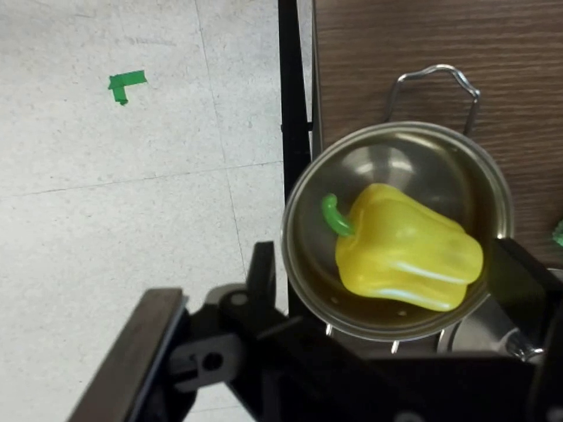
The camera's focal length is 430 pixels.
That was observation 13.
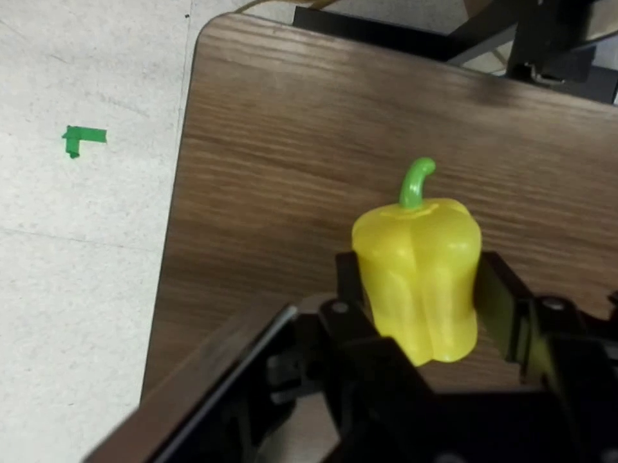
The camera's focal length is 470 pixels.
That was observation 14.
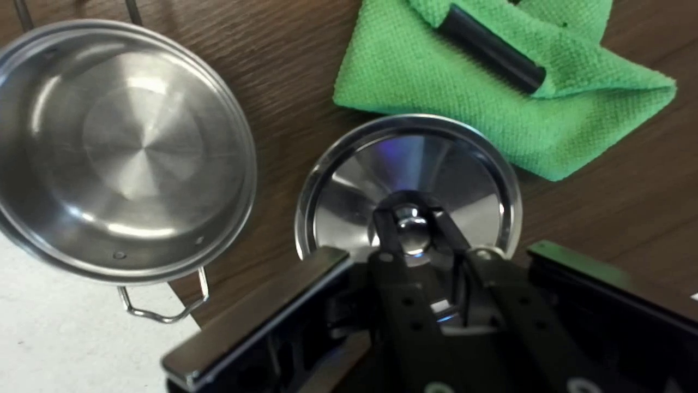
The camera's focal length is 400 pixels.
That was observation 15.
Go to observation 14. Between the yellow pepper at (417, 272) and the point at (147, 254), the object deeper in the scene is the point at (147, 254).
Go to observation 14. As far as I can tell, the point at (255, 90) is 20cm from the camera.
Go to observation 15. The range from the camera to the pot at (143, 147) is 17cm.
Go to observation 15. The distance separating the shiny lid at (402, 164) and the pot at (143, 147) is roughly 11cm.
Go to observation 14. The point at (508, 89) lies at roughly 20cm from the camera.
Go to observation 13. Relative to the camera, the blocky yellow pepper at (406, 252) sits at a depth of 17cm.
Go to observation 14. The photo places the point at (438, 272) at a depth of 15cm.
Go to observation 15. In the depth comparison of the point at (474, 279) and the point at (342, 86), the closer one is the point at (474, 279).
